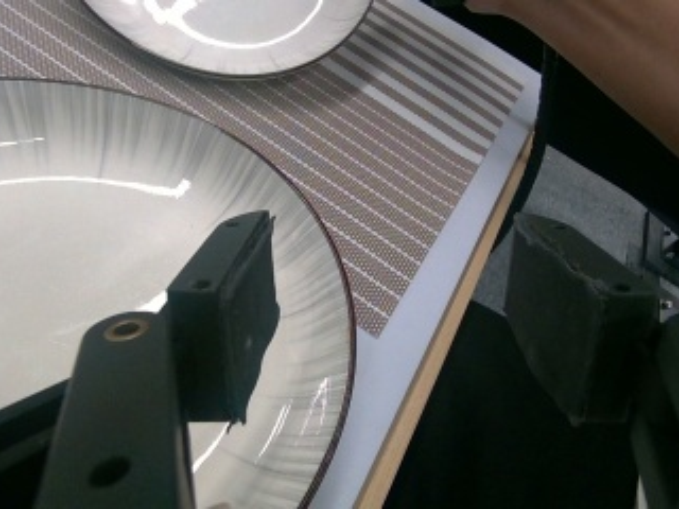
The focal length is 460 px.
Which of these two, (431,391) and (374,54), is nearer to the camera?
(431,391)

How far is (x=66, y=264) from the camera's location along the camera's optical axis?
16.6cm

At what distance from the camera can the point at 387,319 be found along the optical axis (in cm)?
20.6

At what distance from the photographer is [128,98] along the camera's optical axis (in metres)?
0.180

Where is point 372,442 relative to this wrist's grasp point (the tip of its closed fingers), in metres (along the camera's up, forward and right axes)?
(-0.076, 0.066, 0.003)

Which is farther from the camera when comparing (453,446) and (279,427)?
(453,446)

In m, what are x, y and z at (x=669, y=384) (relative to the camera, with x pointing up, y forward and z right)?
(-0.019, 0.063, 0.047)

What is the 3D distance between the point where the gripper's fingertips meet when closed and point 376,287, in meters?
0.109

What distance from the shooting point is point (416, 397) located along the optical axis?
0.630 ft

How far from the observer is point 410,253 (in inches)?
9.14

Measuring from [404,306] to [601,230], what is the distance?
4.824ft

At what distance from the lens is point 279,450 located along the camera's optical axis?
13.7 cm

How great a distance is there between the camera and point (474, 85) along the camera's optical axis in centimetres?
34.9

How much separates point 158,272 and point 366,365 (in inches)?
3.51

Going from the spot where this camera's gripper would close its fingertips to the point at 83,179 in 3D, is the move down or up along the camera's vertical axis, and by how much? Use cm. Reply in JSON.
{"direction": "up", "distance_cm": 2.4}

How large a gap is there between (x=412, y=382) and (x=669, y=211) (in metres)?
1.460

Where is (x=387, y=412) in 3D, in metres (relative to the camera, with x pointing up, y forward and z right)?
(-0.063, 0.182, 0.019)

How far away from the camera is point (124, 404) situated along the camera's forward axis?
5.9 centimetres

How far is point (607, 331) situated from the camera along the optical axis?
72mm

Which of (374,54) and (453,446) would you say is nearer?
(453,446)

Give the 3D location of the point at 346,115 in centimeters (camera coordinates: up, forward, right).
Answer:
(8.4, 27.9, 0.5)

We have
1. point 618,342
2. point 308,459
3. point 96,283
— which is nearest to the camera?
point 618,342

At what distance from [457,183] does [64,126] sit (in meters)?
0.200

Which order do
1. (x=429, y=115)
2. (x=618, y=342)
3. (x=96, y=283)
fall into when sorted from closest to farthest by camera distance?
(x=618, y=342) → (x=96, y=283) → (x=429, y=115)

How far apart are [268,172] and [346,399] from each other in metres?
0.092

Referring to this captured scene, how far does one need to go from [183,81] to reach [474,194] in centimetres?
17.7

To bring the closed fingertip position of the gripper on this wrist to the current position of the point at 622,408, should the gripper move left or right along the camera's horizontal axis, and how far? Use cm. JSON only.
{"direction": "right", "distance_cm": 3.9}
